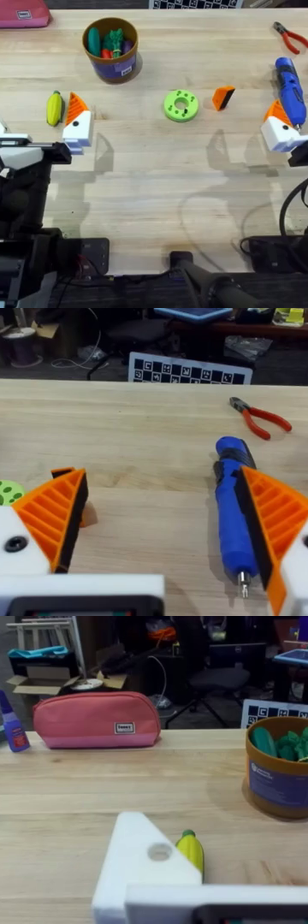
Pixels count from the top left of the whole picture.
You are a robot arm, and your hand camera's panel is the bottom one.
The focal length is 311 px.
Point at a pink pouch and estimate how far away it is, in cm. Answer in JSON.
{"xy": [96, 720], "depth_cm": 60.1}
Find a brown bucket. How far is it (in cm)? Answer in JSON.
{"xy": [295, 770], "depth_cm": 37.5}
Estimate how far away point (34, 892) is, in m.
0.337
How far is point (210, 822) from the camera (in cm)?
42.6
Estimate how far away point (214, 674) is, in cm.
255.6
